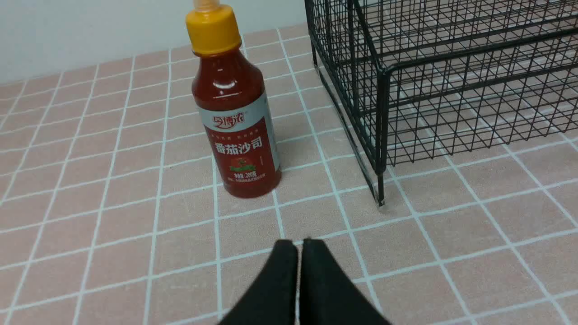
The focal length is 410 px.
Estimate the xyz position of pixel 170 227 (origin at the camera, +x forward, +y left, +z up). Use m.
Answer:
(0.322, 0.095, -0.048)

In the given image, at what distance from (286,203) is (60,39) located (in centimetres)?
39.7

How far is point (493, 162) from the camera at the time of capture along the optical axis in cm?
33.3

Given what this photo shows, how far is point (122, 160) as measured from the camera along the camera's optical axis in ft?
1.29

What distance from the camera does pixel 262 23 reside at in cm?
55.5

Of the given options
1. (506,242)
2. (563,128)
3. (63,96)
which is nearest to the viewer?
(506,242)

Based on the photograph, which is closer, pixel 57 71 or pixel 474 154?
pixel 474 154

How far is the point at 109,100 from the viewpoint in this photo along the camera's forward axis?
477mm

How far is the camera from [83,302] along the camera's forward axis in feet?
0.93

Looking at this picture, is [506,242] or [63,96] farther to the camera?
[63,96]

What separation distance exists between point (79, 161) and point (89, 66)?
0.21m

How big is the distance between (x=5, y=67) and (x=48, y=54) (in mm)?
59

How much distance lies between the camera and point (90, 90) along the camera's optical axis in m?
0.50

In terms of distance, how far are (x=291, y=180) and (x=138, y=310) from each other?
5.94 inches

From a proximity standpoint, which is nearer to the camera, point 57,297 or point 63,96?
point 57,297

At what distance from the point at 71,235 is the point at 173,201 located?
0.08 meters

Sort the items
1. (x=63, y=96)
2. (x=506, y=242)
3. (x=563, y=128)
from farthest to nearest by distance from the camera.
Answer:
(x=63, y=96) → (x=563, y=128) → (x=506, y=242)

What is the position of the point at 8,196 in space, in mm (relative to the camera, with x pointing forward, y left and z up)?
(372, 256, -26)

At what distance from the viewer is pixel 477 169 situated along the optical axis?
1.079 ft

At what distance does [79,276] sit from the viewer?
29.8cm

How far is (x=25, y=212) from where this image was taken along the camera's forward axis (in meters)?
0.35

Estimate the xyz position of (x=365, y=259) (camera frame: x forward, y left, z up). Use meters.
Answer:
(0.281, -0.051, -0.063)

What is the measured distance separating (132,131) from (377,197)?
0.867ft
